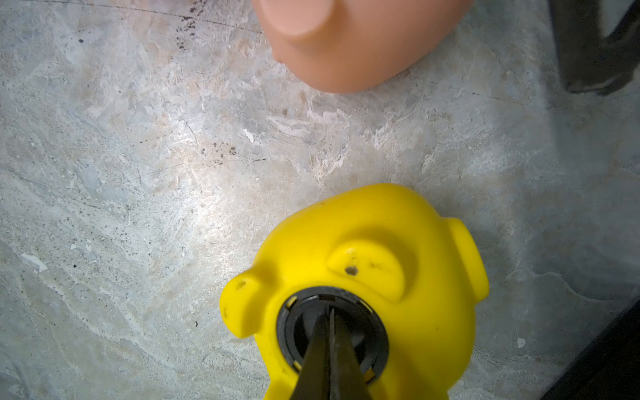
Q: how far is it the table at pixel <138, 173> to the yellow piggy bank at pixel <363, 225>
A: 19.1 cm
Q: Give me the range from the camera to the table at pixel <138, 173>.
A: 18.1 cm
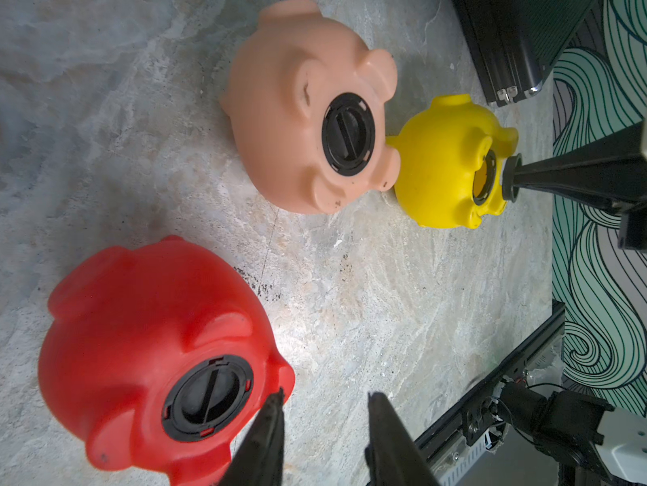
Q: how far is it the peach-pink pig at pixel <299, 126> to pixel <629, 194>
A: 21.2 cm
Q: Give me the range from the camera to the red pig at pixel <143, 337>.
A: 11.4 cm
